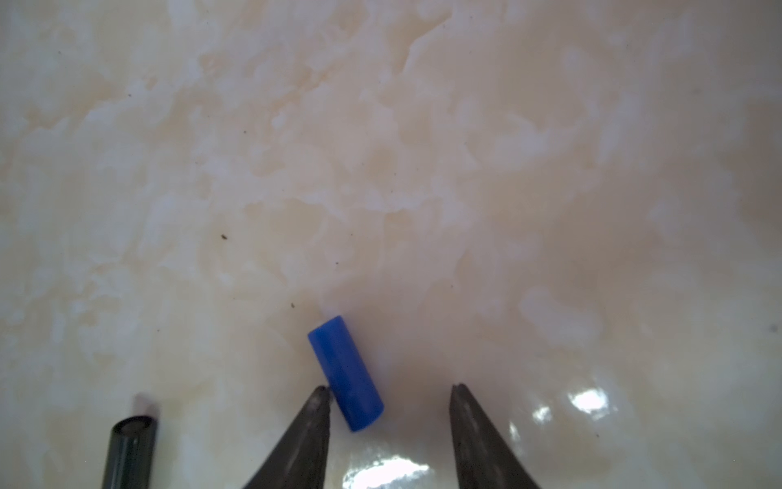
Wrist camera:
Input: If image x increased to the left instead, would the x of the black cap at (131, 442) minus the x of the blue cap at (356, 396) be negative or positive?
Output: Positive.
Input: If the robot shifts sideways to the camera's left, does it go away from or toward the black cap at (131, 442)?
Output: Toward.
